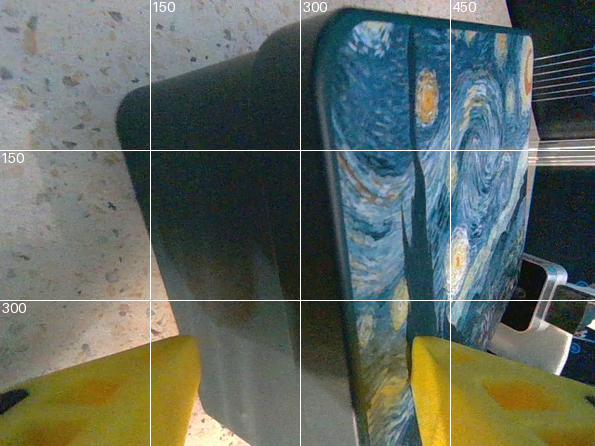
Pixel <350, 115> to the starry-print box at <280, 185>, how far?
around 0.7 in
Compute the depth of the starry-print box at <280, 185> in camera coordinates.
around 2.5 in
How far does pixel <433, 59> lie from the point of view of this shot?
around 3.2 in
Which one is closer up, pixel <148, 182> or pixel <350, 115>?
pixel <350, 115>
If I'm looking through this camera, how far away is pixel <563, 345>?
around 8.0 in
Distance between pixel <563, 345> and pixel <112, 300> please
around 9.1 in
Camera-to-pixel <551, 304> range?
around 8.0 in
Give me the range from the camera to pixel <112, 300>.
around 4.2 in
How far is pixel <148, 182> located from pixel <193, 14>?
around 2.4 in
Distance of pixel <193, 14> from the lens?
around 4.6 in
